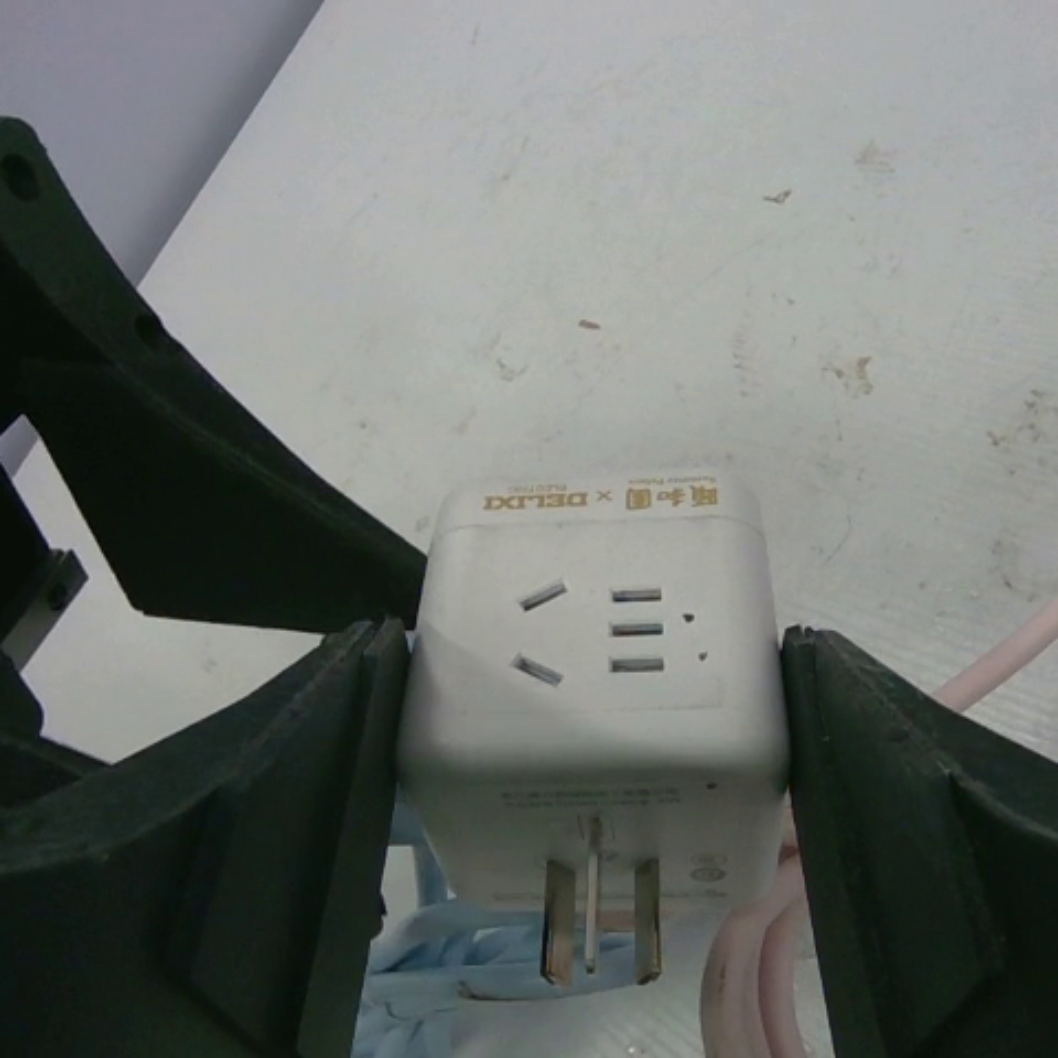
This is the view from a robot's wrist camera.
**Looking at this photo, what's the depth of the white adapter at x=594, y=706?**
Approximately 13.3 cm.

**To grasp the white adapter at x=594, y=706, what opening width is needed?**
Approximately 5.3 cm.

